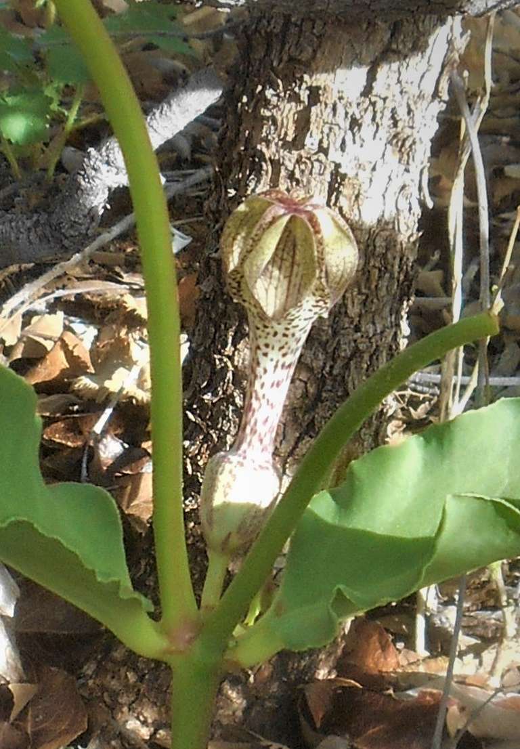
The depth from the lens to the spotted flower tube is 0.233 m.
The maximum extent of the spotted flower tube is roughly 0.068 m.
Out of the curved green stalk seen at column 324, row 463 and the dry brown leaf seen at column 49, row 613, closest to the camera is the curved green stalk.
